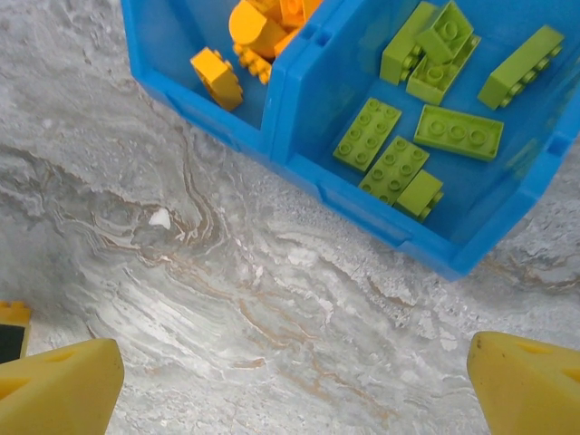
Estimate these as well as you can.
**Question:** If you counted objects on each side of the photo's vertical midline, which side's count, right or left, would include the green brick at (532, 58)?
**Answer:** Right

**Question:** Should a planner that only sees the left half of the picture be able to grasp the green block at (454, 131)?
**Answer:** No

